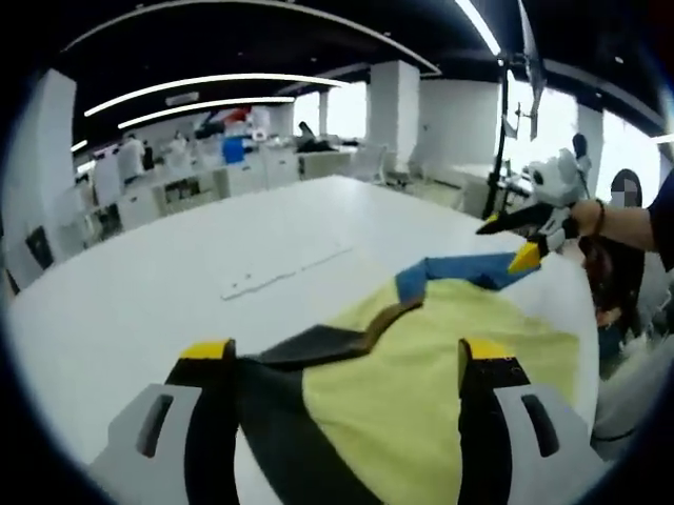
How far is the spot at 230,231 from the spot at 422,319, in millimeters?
About 512mm apart.
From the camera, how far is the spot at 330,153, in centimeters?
244.9cm, roughly.
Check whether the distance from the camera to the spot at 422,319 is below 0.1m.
nope
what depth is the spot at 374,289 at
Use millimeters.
I'd estimate 367mm.
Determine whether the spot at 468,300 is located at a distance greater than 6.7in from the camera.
yep
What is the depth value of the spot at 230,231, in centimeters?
That's 54.9cm.
